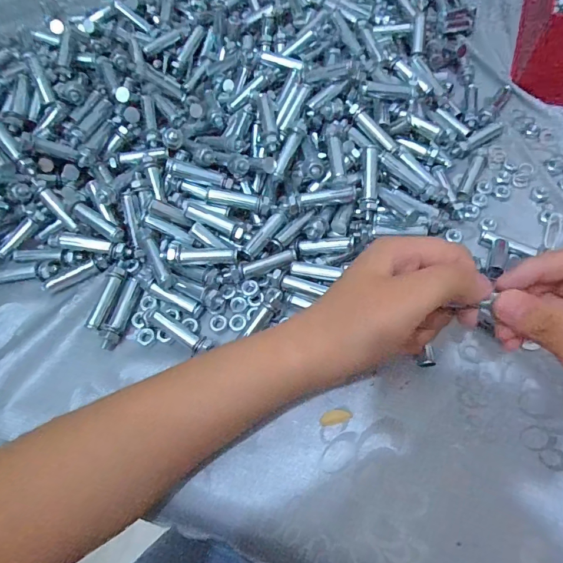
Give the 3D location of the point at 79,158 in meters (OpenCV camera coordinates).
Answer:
(-0.162, -0.098, 0.326)

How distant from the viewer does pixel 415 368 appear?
282mm

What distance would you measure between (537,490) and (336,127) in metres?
0.28

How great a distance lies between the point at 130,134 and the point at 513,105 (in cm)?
34.9

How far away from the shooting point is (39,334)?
0.30 m

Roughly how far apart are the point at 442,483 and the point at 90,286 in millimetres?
280

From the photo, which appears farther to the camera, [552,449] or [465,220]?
[465,220]

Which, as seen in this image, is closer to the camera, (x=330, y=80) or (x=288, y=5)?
(x=330, y=80)

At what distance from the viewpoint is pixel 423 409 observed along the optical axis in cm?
26.8

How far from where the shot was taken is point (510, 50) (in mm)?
416

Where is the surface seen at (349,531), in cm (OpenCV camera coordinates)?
(4.0, 14.8, 24.1)

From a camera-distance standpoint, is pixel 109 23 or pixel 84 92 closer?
pixel 84 92

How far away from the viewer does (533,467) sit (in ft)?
0.82

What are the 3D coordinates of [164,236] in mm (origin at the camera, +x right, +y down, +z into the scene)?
(-94, -36, 324)

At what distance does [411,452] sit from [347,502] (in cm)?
5.0

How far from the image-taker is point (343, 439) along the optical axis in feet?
0.86

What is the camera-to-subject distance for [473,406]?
0.27 metres

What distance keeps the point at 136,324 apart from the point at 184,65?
27.3 cm

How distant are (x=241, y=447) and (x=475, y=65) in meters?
0.41

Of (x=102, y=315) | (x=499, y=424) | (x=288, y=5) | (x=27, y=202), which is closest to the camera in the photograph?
(x=499, y=424)

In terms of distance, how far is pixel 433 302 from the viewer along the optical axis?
0.19 m

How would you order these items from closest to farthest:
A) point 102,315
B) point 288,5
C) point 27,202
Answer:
point 102,315
point 27,202
point 288,5

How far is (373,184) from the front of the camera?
0.31 metres
